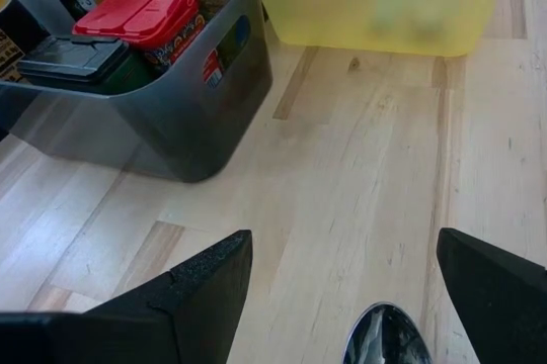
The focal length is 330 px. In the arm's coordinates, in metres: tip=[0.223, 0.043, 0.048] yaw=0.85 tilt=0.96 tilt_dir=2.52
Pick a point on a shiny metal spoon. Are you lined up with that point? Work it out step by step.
Shiny metal spoon: at (386, 342)
Spot straight below the gripper: (355, 297)
Error right in the picture ~ 0.011 m
Error up in the picture ~ -0.025 m
Picture right, in the arm's axes = (cos(yaw), sin(yaw)) = (cos(0.85), sin(0.85)) = (0.660, 0.751)
Picture up, in the arm's axes = (-sin(yaw), cos(yaw)) = (-0.751, 0.660)
Move = error right * picture right + error up * picture up = 0.011 * (0.660, 0.751) + (-0.025) * (-0.751, 0.660) = (0.026, -0.008) m
New position = tip + move = (0.223, 0.043) + (0.026, -0.008) = (0.249, 0.035) m
Length of the move = sqrt(0.026**2 + (-0.008)**2) = 0.027 m
Lined up (within 0.02 m)? 0.027 >= 0.02, so no
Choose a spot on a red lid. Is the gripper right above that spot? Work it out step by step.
Red lid: at (145, 21)
Spot straight below the gripper: (355, 297)
Error right in the picture ~ -0.099 m
Error up in the picture ~ 0.125 m
Picture right, in the arm's axes = (cos(yaw), sin(yaw)) = (cos(0.85), sin(0.85)) = (0.660, 0.751)
Picture up, in the arm's axes = (-sin(yaw), cos(yaw)) = (-0.751, 0.660)
Move = error right * picture right + error up * picture up = -0.099 * (0.660, 0.751) + 0.125 * (-0.751, 0.660) = (-0.159, 0.008) m
New position = tip + move = (0.223, 0.043) + (-0.159, 0.008) = (0.064, 0.051) m
Length of the move = sqrt((-0.159)**2 + 0.008**2) = 0.159 m
Lined up (within 0.02 m)? 0.159 >= 0.02, so no
